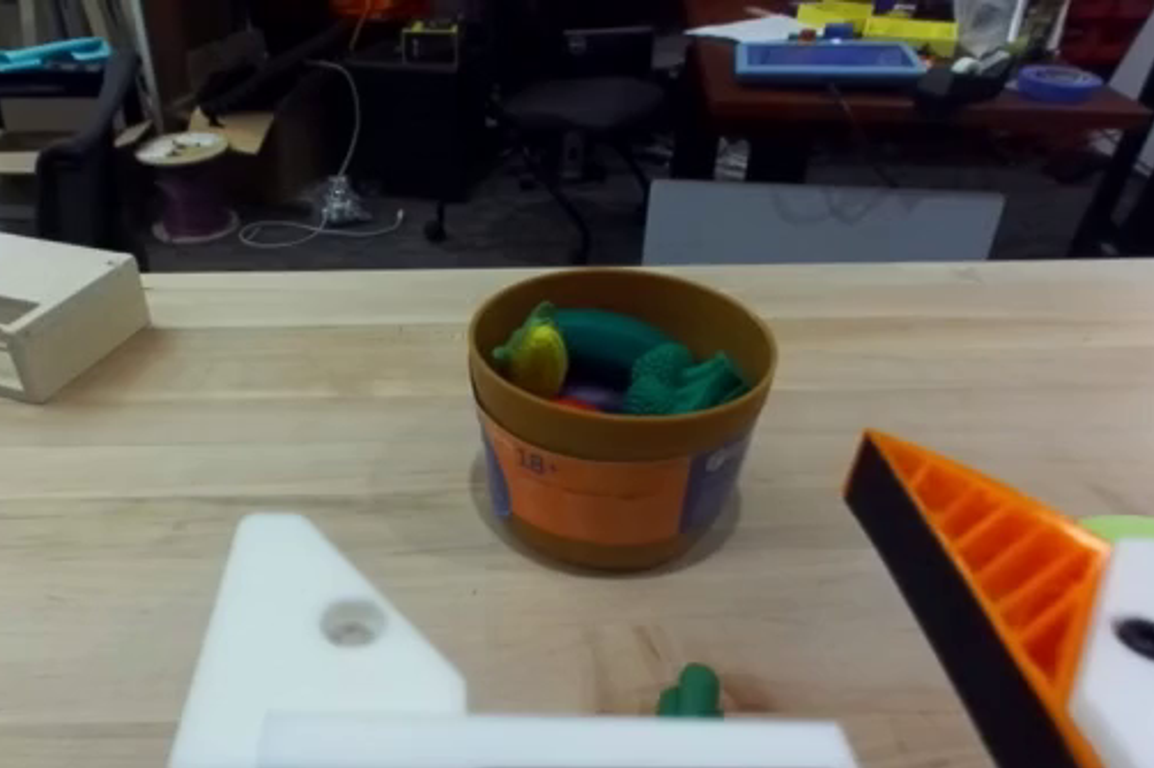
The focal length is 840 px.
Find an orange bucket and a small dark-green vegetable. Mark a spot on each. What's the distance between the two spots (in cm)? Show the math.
Orange bucket: pixel (617, 470), depth ≈ 35.0 cm
Small dark-green vegetable: pixel (690, 688), depth ≈ 31.6 cm
Offset across the image ≈ 8.3 cm
Depth offset = 35.0 - 31.6 = 3.4 cm
Total distance = sqrt(offset across the image^2 + depth offset^2) = sqrt(8.3^2 + 3.4^2) = 9.0 cm
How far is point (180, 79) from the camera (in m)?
3.195
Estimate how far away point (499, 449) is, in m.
0.383
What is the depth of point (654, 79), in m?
2.821
